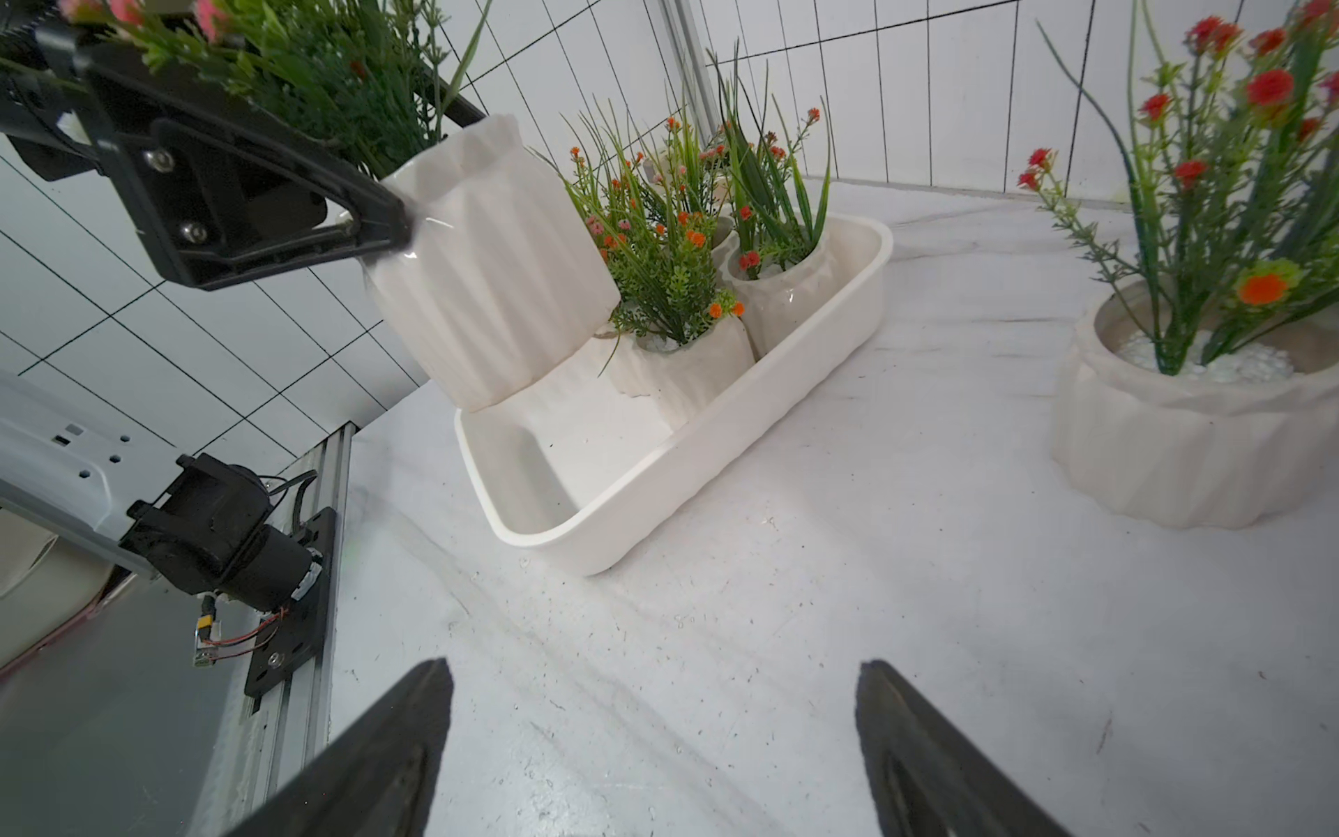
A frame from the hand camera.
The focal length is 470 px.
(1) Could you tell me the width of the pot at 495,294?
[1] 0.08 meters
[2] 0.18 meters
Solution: 1
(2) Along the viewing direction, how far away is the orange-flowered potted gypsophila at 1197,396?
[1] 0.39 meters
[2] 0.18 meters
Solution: 2
